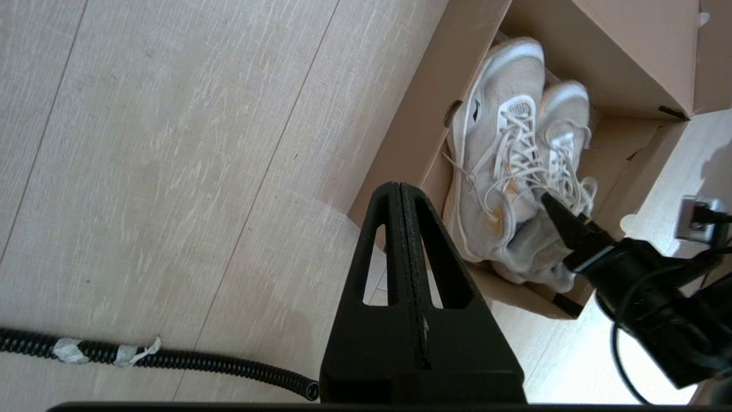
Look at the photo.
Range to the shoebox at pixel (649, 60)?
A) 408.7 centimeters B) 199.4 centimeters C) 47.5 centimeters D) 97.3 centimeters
C) 47.5 centimeters
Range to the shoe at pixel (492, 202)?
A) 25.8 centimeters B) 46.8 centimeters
B) 46.8 centimeters
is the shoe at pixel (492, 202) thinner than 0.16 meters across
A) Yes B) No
A) Yes
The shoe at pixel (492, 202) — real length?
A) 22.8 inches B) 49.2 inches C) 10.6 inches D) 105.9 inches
C) 10.6 inches
